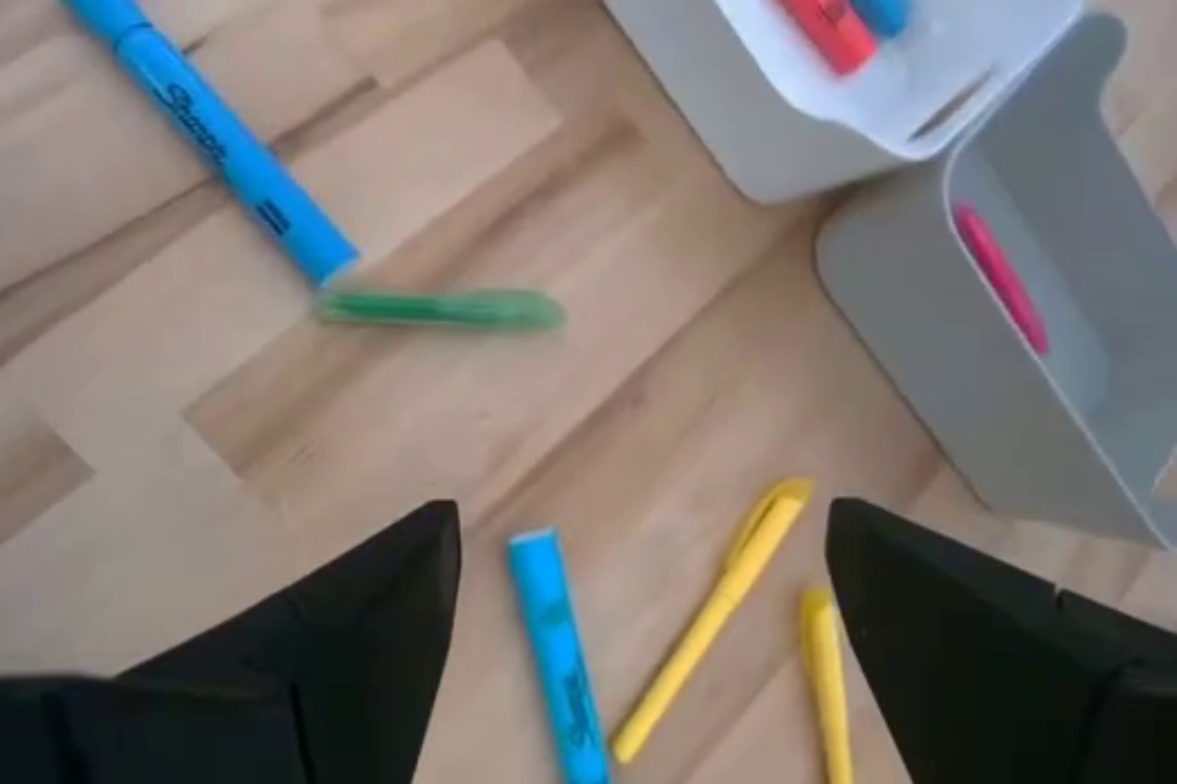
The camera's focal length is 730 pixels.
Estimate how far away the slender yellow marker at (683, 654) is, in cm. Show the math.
Actual span ≈ 13.5 cm
Opposite edges: (615, 759), (798, 478)
Span in the image = √((798 - 615)² + (759 - 478)²) = 335 px
Depth = focal length · actual span / span in the image = 730 · 13.5 / 335 = 29.4 cm
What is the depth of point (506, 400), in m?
0.270
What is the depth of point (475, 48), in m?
0.272
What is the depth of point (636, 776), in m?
0.282
